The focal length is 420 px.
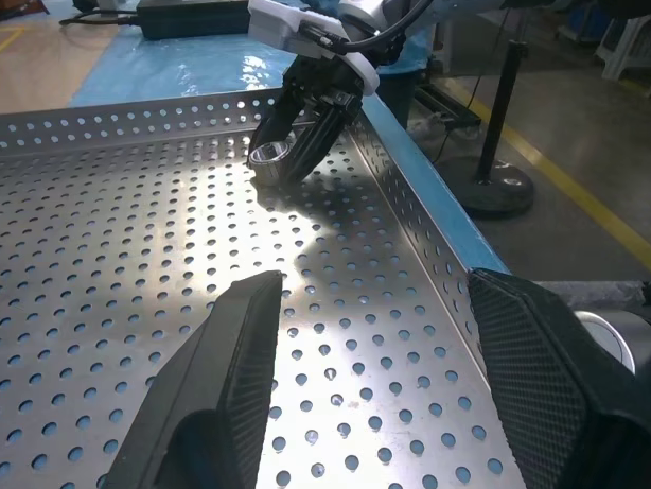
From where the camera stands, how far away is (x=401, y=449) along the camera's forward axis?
0.173 m

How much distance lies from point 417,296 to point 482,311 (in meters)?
0.141

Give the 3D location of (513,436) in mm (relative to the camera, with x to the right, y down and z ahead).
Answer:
(37, 38, 80)

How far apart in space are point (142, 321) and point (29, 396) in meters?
0.061

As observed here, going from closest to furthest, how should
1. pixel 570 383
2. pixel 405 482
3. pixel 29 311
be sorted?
pixel 570 383 < pixel 405 482 < pixel 29 311

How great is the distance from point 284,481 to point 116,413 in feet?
0.290

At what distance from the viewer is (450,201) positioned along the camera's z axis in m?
0.295

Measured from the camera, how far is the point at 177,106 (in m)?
0.399

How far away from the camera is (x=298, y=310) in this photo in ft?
0.767

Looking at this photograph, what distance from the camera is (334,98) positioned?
30.6cm

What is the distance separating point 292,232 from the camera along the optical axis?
0.288 metres

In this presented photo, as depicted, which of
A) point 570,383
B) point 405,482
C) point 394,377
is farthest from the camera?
point 394,377

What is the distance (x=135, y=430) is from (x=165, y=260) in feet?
0.741

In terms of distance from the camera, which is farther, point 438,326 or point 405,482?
point 438,326

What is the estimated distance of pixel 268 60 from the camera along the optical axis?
1.818 feet

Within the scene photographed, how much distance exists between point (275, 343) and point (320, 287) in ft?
0.504

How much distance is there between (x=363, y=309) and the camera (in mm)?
231

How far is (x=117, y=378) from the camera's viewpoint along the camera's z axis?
20.7 centimetres

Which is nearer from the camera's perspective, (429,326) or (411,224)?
(429,326)

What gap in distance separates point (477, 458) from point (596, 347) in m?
0.124

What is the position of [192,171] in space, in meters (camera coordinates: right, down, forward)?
(-0.114, -0.062, 0.358)

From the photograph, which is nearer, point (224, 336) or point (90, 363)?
point (224, 336)

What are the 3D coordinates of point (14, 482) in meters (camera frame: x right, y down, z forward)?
(-0.131, 0.100, 0.172)
